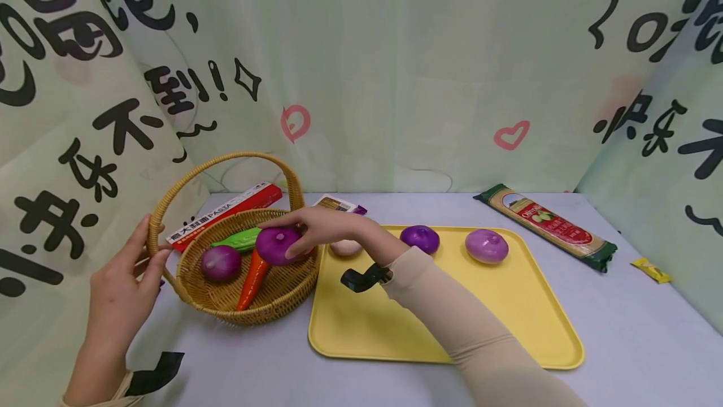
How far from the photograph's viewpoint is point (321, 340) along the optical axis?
445 mm

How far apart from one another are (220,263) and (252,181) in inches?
12.04

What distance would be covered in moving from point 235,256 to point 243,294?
0.259 feet

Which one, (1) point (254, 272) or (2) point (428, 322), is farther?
(1) point (254, 272)

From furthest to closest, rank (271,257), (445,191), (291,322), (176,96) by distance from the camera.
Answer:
(445,191) → (176,96) → (291,322) → (271,257)

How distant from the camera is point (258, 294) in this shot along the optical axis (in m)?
0.51

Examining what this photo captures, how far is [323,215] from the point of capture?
1.247 feet

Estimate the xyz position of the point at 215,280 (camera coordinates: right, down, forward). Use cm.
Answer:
(-25.8, 16.2, 52.1)

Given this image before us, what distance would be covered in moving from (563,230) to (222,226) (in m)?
0.73

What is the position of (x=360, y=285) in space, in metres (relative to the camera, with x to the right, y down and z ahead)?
(0.012, 0.126, 0.378)

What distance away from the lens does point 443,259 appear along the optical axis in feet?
1.90

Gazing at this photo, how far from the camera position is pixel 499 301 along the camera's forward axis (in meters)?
0.50

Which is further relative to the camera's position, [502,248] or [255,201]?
[255,201]

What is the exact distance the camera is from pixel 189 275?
1.634 ft

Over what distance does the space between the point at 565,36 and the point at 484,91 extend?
0.16 meters

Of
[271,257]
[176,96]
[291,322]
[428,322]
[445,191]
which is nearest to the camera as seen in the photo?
[428,322]

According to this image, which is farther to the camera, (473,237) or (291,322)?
(473,237)

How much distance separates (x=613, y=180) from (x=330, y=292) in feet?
2.31

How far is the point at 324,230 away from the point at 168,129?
1.492 feet

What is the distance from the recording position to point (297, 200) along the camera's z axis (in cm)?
53.0

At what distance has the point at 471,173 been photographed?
709 millimetres

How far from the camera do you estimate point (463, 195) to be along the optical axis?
73.8 centimetres

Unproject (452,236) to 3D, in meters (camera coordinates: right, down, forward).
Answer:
(0.220, 0.080, 0.600)
